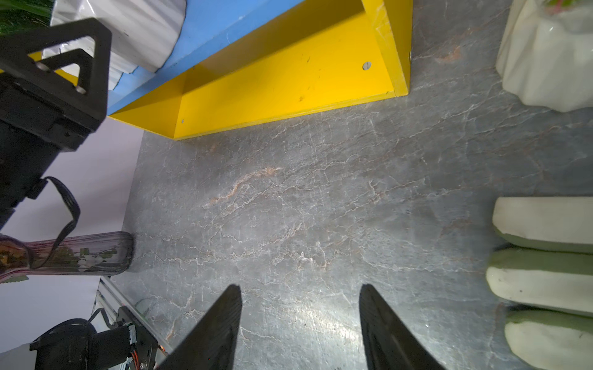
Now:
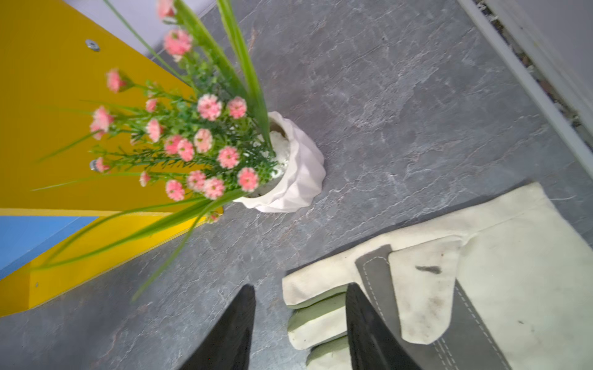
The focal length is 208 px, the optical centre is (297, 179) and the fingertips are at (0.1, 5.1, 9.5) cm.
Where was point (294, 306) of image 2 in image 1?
[520, 240]
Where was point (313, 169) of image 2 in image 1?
out of view
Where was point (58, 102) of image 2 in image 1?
out of view
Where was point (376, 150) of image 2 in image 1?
out of view
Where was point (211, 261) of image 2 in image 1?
[370, 147]
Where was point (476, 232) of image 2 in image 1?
out of view
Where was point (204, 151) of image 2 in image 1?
out of view
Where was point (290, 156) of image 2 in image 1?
out of view
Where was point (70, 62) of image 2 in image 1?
out of view
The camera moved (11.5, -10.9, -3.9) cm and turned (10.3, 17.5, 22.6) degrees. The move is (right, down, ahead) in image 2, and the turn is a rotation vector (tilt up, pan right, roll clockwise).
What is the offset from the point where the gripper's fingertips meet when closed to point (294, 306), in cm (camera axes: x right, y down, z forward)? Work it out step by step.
Match in image 1: (520, 240)
Lens distortion: small
Without the rotation = (520, 240) rotated by (-10.3, -17.5, -22.6) degrees = (430, 199)
Shift in x = 430 - 294 = 136 px
Pixels from centre = 430 - 297 = 133 px
Depth = (focal length * move right - pixels from centre * move ahead) / shift = (208 * 11.5 - 133 * (-3.9)) / 136 = (2392 - (-518.7)) / 136 = 2910.7 / 136 = 21.4 cm
Right of the camera: about -0.4 cm
Down from the camera: about 12.2 cm
Offset = (right, down, depth) - fingertips = (-0.4, 12.2, 21.4) - (0.1, 5.1, 9.5) = (-0.5, 7.1, 11.9) cm
Is that point where the fingertips would close? no
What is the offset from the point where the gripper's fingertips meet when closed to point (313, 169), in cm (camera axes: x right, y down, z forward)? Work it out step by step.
Match in image 1: out of view, so can't triangulate
Estimated depth: about 20.2 cm
Right of the camera = (x - centre x) * depth / focal length = (313 - 297) * 20.2 / 208 = 1.6 cm
Down from the camera = (y - centre y) * depth / focal length = (169 - 179) * 20.2 / 208 = -1.0 cm
Offset = (right, down, depth) - fingertips = (1.6, -1.0, 20.2) - (0.1, 5.1, 9.5) = (1.5, -6.1, 10.7) cm
Is that point where the fingertips would close? no
